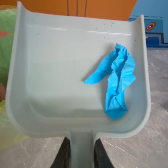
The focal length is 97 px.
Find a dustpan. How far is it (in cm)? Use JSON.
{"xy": [58, 64], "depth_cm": 11.6}
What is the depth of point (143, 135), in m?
0.378
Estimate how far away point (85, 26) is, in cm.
12.2
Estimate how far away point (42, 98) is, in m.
0.110
